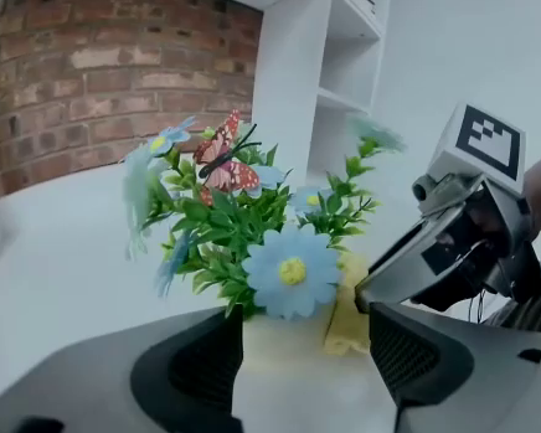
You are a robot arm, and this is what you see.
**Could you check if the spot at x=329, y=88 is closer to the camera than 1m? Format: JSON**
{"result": true}

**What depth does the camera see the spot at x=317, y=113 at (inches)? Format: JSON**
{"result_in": 25.1}

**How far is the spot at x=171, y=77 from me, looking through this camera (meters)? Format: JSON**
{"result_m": 0.418}

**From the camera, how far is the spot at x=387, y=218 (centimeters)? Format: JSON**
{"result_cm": 39.1}

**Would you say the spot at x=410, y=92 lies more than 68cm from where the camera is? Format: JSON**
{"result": false}

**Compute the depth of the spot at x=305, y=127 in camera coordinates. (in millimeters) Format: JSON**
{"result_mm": 385}

